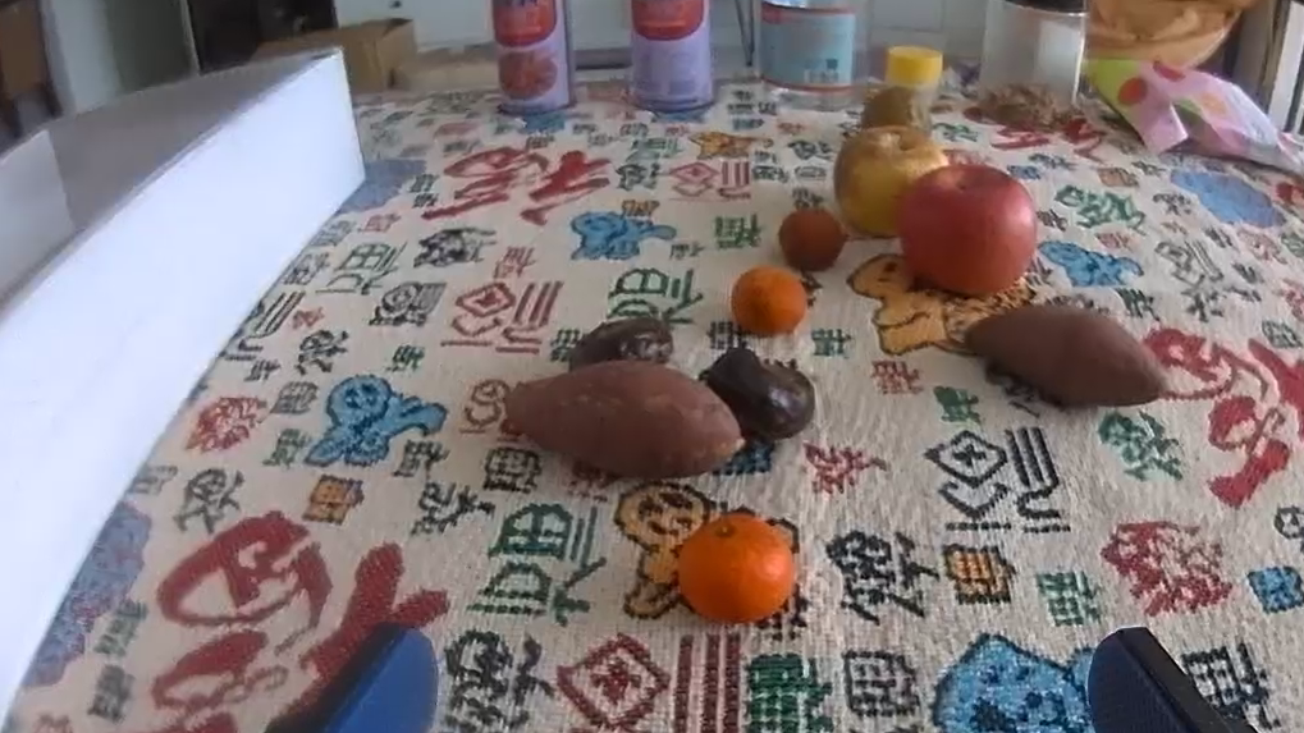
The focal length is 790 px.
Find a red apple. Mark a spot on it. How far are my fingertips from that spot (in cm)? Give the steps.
Where the fingertips would meet: at (755, 611), depth ≈ 13.1 cm
Red apple: at (962, 219), depth ≈ 34.5 cm
Forward = object depth − fingertip depth = 34.5 − 13.1 = 21.4 cm
Right of the fingertips ≈ 9.4 cm
Down from the fingertips ≈ -12.0 cm
Distance = √(forward² + right² + down²) = √(21.4² + 9.4² + (-12.0)²) = 26.3 cm
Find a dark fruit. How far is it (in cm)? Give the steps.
Position in the image: (771, 398)
Opposite edges: (730, 349), (796, 432)
Span in pixels = √((796 − 730)² + (432 − 349)²) = 106 px
True span ≈ 3.8 cm
Distance from the camera = focal length × true span ÷ span in pixels = 790 × 3.8 ÷ 106 = 28.3 cm
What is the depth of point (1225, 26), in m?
1.761
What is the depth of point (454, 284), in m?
0.385
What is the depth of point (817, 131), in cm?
56.1
